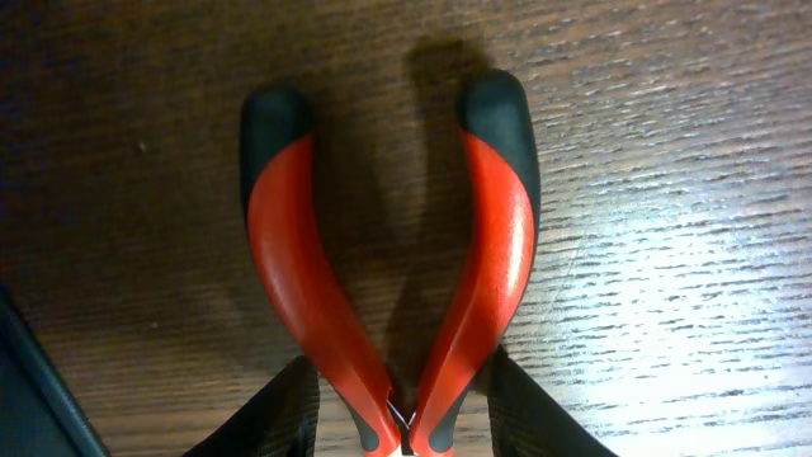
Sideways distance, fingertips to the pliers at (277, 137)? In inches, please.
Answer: 0.8in to the left
